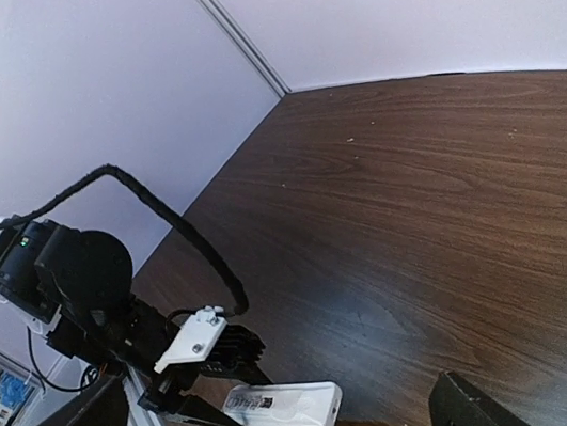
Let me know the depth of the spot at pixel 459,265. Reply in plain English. From the lens, the spot at pixel 459,265 is about 0.335 metres away.
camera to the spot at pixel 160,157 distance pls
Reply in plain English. Measured from the camera, the spot at pixel 160,157 is 0.817 metres away.
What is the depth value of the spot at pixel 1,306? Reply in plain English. Looking through the camera, the spot at pixel 1,306 is about 0.641 metres away.
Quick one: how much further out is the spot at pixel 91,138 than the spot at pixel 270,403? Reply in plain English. In this image, the spot at pixel 91,138 is behind the spot at pixel 270,403 by roughly 0.435 metres.
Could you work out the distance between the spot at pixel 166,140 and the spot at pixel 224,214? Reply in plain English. Measured point to point, the spot at pixel 166,140 and the spot at pixel 224,214 are 0.267 metres apart.
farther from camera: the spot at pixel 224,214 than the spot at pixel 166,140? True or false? False
